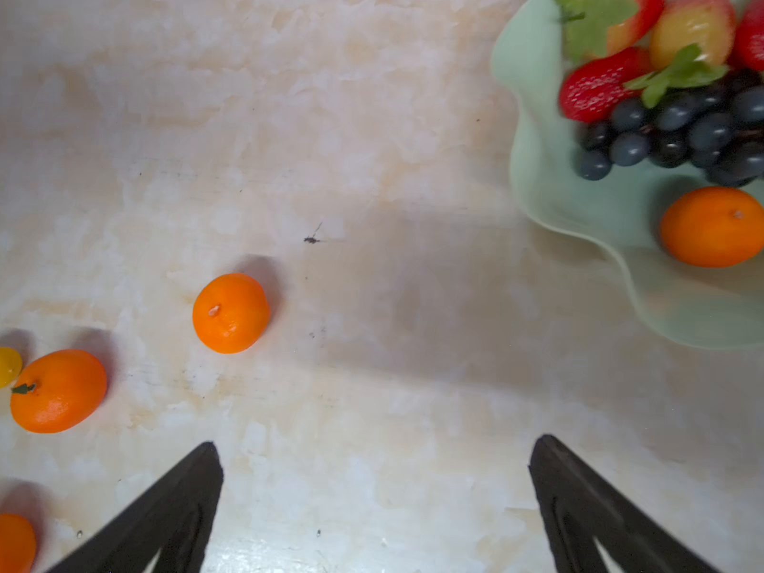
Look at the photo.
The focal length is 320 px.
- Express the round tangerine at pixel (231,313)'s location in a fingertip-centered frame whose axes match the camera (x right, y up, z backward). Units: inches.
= [-3.1, 1.1, -3.2]
